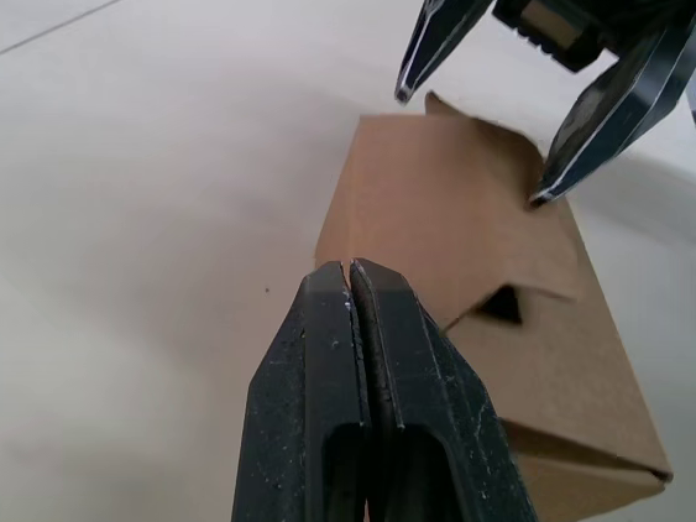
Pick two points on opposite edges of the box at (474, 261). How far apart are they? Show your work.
Actual size ≈ 10.4 cm
Edges: (359, 127), (664, 481)
Apparent size = √((664 − 359)² + (481 − 127)²) = 467 px
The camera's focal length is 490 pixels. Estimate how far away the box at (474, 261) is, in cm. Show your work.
Distance = focal length × actual size / apparent size = 490 × 10.4 / 467 = 10.9 cm
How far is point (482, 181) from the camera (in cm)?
12.1
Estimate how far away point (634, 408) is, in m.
0.095
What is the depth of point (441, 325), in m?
0.094
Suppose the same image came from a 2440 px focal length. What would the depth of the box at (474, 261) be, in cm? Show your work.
Distance = focal length × actual size / apparent size = 2440 × 10.4 / 467 = 54.3 cm
